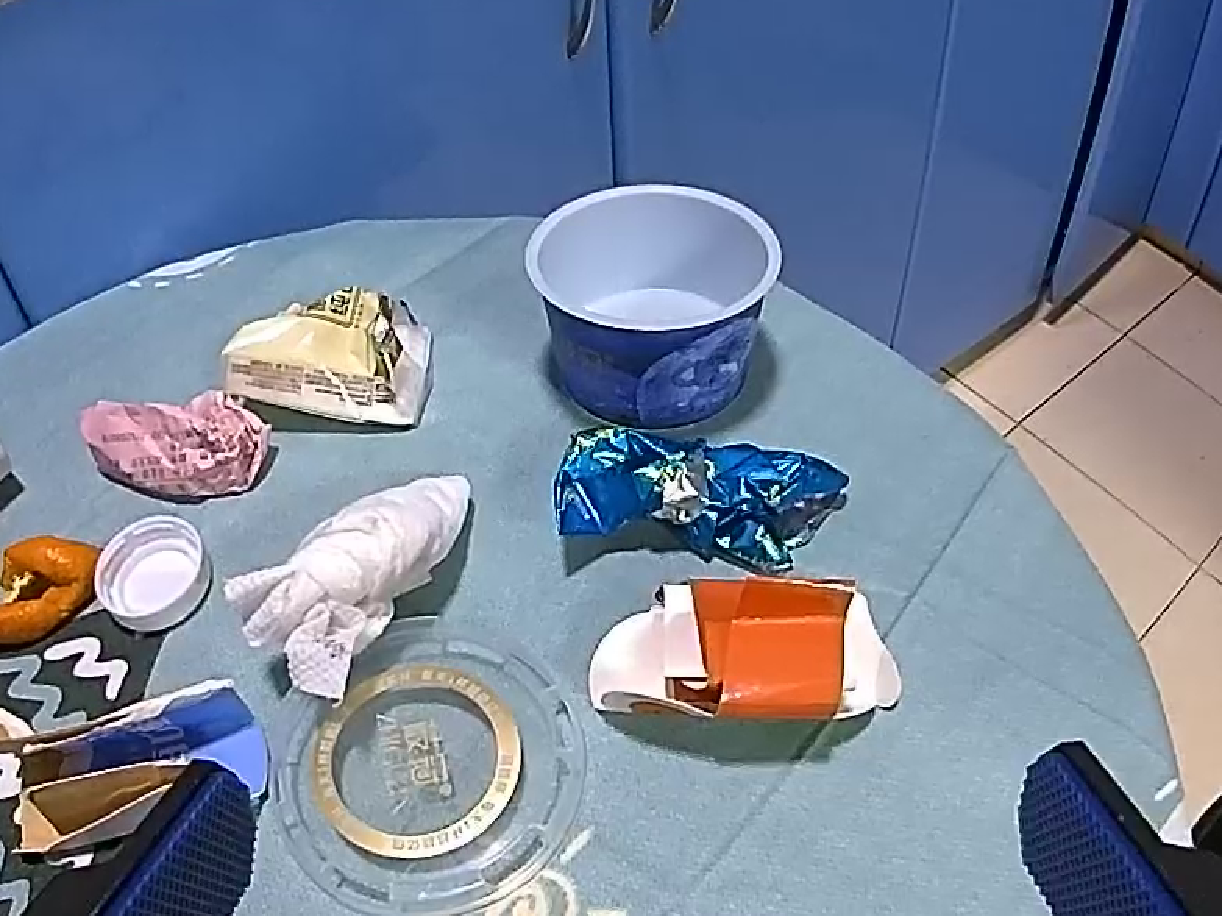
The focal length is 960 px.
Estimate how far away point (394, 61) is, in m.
0.46
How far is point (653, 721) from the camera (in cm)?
25.9
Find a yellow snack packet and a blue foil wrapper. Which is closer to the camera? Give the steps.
Yellow snack packet: pixel (330, 361), depth ≈ 32.6 cm
Blue foil wrapper: pixel (696, 490), depth ≈ 28.2 cm
Compare the depths: 28.2 < 32.6
Closer: blue foil wrapper
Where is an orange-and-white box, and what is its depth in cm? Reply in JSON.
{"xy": [751, 649], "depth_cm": 23.9}
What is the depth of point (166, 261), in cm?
44.6
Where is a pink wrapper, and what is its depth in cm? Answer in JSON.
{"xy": [174, 447], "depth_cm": 30.8}
